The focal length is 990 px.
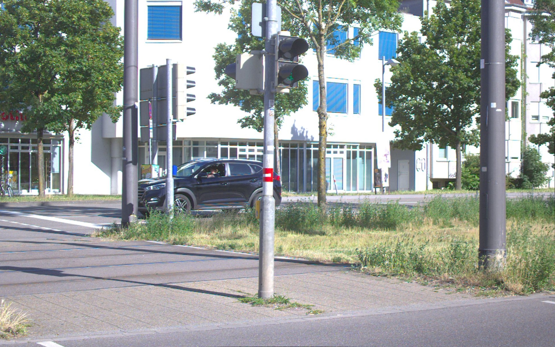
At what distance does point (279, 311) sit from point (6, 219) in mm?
16830

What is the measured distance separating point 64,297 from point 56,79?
85.7 ft

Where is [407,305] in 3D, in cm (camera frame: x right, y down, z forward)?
(142, 145, 1066)

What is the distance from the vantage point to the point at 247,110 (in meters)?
51.8

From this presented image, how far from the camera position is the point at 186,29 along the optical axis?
50771mm

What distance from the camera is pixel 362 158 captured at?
190 ft

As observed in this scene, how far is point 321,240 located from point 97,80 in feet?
68.1

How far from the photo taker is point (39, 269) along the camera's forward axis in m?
13.4

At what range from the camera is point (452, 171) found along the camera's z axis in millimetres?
64740

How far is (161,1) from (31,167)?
421 inches

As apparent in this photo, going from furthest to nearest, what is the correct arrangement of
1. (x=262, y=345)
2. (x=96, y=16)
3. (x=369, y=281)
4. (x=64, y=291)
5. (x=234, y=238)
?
(x=96, y=16), (x=234, y=238), (x=369, y=281), (x=64, y=291), (x=262, y=345)

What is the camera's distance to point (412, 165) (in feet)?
207

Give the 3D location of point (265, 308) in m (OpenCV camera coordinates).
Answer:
(-0.10, 1.41, 10.17)

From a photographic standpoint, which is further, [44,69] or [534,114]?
[534,114]

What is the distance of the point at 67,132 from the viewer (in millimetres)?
44064

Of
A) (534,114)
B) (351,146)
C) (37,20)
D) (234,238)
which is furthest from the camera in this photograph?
(534,114)

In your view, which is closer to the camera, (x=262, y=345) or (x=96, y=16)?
(x=262, y=345)

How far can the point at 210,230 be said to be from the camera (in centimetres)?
1963

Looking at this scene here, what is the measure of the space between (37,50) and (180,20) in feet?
54.0

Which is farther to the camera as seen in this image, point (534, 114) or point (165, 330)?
point (534, 114)

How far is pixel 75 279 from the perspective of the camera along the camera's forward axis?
12.1m

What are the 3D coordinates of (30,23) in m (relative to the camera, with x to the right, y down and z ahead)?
(-8.54, -5.07, 34.51)

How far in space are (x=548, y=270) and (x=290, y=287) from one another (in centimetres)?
303
